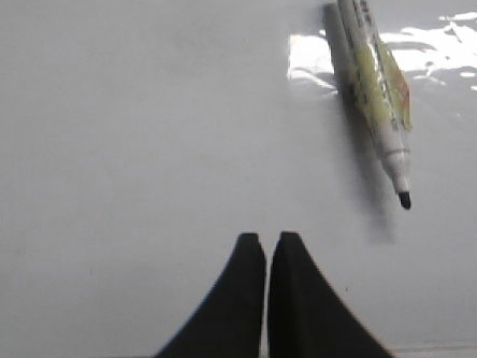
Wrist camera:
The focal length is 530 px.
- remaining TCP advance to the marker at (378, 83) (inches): 6
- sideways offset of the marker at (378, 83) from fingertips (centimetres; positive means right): +6
